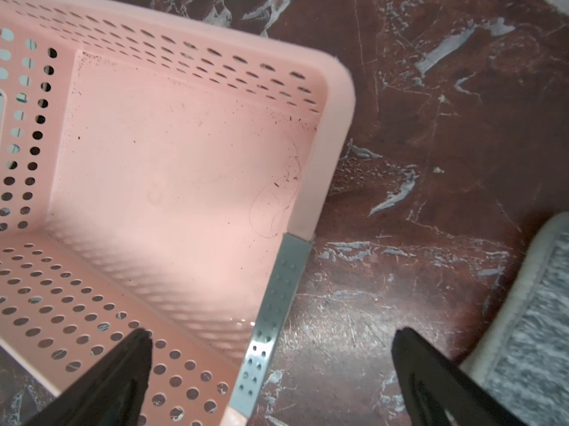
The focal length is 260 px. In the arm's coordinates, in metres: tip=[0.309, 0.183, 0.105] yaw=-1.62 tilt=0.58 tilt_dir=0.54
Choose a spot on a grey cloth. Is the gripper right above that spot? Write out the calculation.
Grey cloth: at (560, 373)
Where the gripper would land: (281, 327)
Offset right in the picture ≈ 0.119 m
Offset up in the picture ≈ -0.026 m
Picture right, in the arm's axes = (cos(yaw), sin(yaw)) = (cos(-1.62), sin(-1.62)) = (-0.049, -0.999)
Picture up, in the arm's axes = (-sin(yaw), cos(yaw)) = (0.999, -0.049)
Move = offset right × picture right + offset up × picture up = 0.119 × (-0.049, -0.999) + (-0.026) × (0.999, -0.049) = (-0.032, -0.118) m
Target = tip + move = (0.309, 0.183) + (-0.032, -0.118) = (0.277, 0.065) m
Distance to move = √((-0.032)² + (-0.118)²) = 0.122 m
Lined up (within 0.02 m)? 0.122 ≥ 0.02, so no
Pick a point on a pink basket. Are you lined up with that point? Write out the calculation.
Pink basket: at (183, 129)
Where the gripper would land: (281, 327)
Offset right in the picture ≈ -0.111 m
Offset up in the picture ≈ 0.103 m
Picture right, in the arm's axes = (cos(yaw), sin(yaw)) = (cos(-1.62), sin(-1.62)) = (-0.049, -0.999)
Picture up, in the arm's axes = (-sin(yaw), cos(yaw)) = (0.999, -0.049)
Move = offset right × picture right + offset up × picture up = -0.111 × (-0.049, -0.999) + 0.103 × (0.999, -0.049) = (0.108, 0.106) m
Target = tip + move = (0.309, 0.183) + (0.108, 0.106) = (0.417, 0.289) m
Distance to move = √(0.108² + 0.106²) = 0.151 m
Lined up (within 0.02 m)? 0.151 ≥ 0.02, so no
